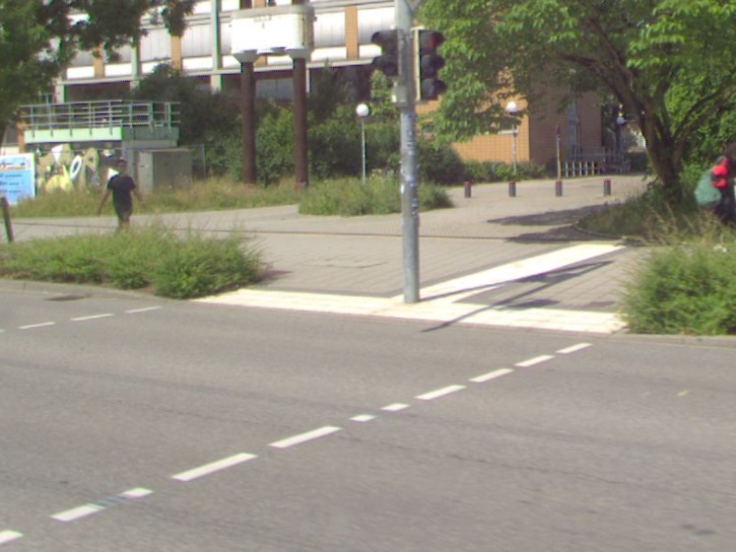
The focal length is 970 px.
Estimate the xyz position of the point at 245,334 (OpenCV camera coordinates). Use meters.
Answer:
(-1.20, 0.56, 10.09)

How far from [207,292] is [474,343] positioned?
5350 mm

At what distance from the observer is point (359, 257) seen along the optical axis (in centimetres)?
1628

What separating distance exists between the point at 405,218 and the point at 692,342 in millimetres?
15395

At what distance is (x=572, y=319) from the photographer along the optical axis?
10.0 m

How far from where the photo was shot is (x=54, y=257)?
15363 mm

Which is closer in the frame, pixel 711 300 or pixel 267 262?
pixel 711 300

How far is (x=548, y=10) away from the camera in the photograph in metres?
13.3

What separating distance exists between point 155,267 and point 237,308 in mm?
1737

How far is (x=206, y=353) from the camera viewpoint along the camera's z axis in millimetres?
9137

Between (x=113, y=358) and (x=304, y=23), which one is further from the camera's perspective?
(x=304, y=23)

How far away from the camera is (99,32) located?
138 ft

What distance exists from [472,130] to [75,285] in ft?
21.0

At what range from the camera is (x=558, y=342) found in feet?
30.1

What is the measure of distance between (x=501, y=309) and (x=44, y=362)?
187 inches

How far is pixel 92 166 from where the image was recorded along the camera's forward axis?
33.8 m

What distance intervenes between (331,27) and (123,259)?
159 feet

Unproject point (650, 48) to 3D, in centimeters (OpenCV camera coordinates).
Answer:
(403, -310, 1326)

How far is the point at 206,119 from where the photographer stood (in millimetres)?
45346

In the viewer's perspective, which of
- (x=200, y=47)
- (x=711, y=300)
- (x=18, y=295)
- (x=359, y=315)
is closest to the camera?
(x=711, y=300)

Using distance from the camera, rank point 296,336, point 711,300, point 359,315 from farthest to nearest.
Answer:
point 359,315 → point 296,336 → point 711,300

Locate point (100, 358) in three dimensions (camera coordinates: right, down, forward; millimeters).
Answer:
(-2322, 677, 8984)

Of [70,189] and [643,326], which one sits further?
[70,189]
